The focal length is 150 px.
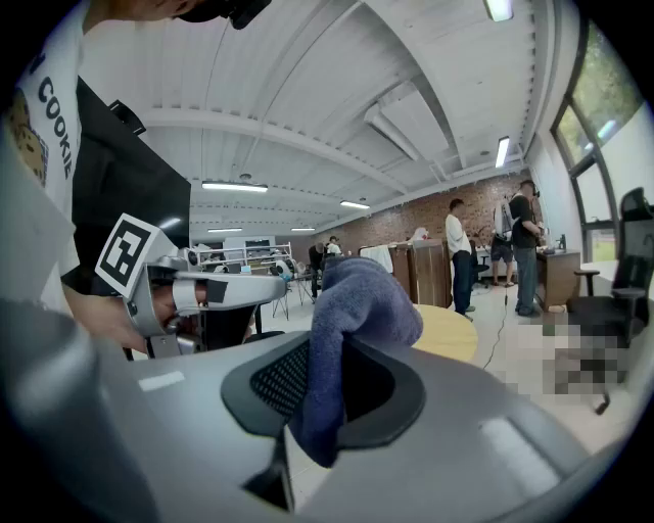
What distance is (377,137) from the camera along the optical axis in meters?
2.061

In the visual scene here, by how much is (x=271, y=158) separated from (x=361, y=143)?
5.047 feet

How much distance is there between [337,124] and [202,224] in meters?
5.011

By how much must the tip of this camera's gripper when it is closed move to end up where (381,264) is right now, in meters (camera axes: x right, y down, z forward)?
(0.441, 0.027, 1.103)

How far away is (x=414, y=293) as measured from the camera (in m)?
1.280

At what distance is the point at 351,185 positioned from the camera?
3.681 metres

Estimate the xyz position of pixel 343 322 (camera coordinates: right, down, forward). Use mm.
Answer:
(10, 43, 92)

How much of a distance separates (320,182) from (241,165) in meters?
1.742

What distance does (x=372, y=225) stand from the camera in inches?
199.82

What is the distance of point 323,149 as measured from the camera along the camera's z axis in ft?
6.936

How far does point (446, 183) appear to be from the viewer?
10.309 feet

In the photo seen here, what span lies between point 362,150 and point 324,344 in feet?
10.000

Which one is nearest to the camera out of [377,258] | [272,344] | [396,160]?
[272,344]

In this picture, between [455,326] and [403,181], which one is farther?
[403,181]

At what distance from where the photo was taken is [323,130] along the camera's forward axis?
6.029ft

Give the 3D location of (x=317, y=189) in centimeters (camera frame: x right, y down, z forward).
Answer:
(-28.4, -165.2, 373.5)

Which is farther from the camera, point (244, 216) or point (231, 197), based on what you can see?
point (244, 216)

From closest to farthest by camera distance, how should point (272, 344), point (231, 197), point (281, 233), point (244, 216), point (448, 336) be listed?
point (272, 344) < point (448, 336) < point (231, 197) < point (244, 216) < point (281, 233)

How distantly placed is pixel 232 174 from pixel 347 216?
153.51 inches

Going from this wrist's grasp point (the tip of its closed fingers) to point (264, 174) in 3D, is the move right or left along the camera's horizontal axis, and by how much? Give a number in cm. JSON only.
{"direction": "left", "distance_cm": 125.5}

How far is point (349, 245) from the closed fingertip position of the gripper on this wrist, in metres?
5.756

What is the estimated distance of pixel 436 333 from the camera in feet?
1.462

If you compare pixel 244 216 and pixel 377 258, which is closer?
pixel 377 258

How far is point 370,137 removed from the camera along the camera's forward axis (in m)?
2.053

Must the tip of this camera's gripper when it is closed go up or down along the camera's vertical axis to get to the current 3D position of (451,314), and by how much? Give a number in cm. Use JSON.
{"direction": "down", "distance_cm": 21.1}

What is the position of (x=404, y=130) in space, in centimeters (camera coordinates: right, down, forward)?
(98.3, -161.2, 155.0)

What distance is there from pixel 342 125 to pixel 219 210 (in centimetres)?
389.7
